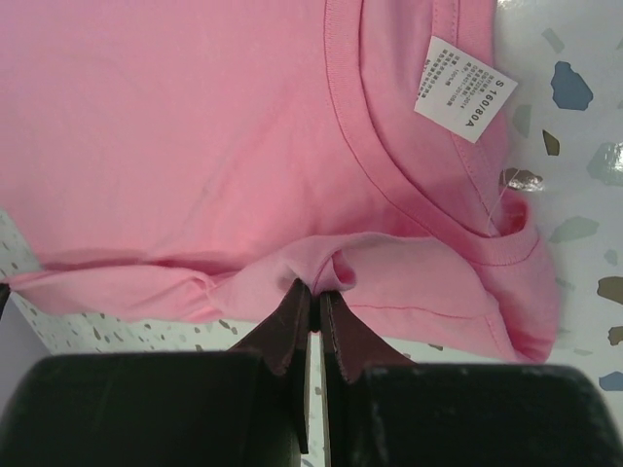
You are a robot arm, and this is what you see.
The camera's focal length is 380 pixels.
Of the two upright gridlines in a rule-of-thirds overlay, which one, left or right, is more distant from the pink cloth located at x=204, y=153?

Right

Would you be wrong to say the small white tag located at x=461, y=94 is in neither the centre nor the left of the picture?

No

